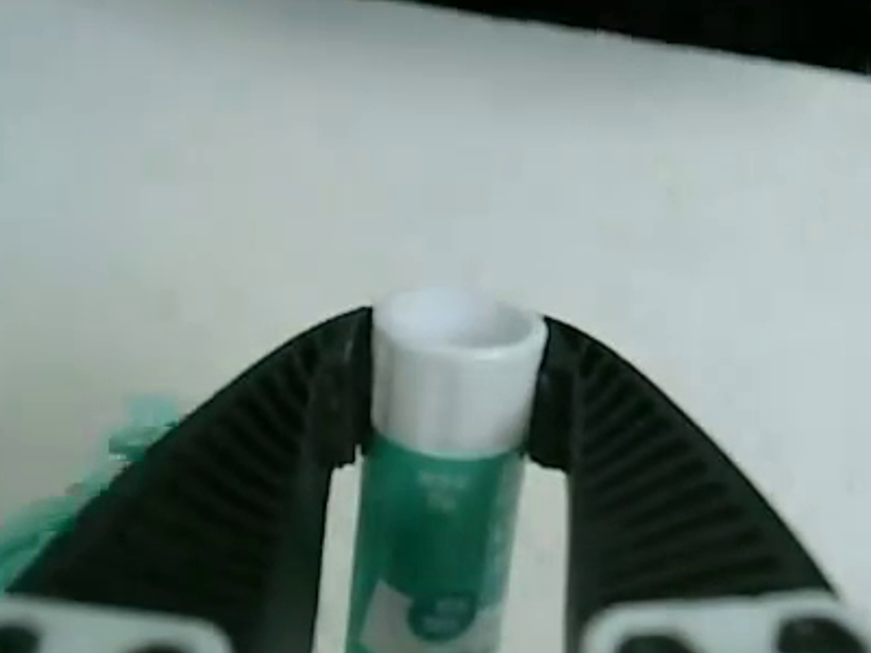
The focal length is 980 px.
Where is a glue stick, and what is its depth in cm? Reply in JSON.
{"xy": [460, 355], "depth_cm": 11.9}
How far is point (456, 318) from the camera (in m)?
0.13
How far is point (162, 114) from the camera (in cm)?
48.0
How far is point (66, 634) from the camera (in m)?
0.07
